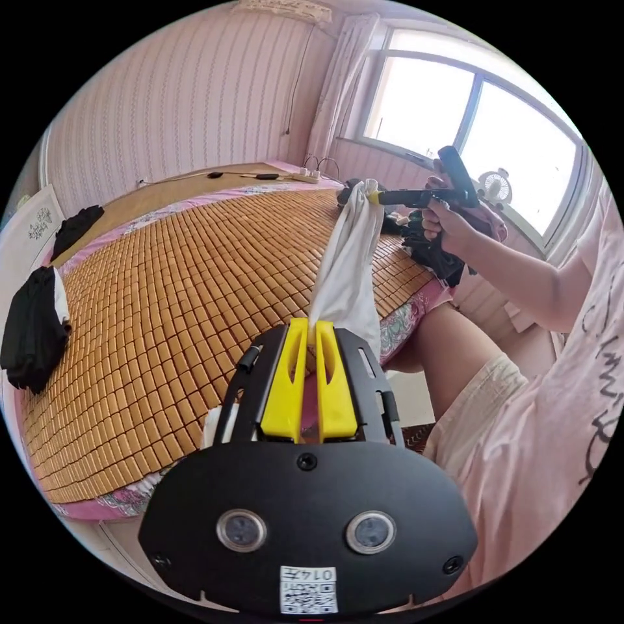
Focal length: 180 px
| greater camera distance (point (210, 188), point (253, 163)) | Point (253, 163) |
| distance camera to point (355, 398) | 2.8 inches |
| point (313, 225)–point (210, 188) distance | 31.0 inches |
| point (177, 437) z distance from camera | 8.0 inches |
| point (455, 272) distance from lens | 21.7 inches |
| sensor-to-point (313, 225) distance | 25.9 inches |
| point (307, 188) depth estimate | 39.0 inches |
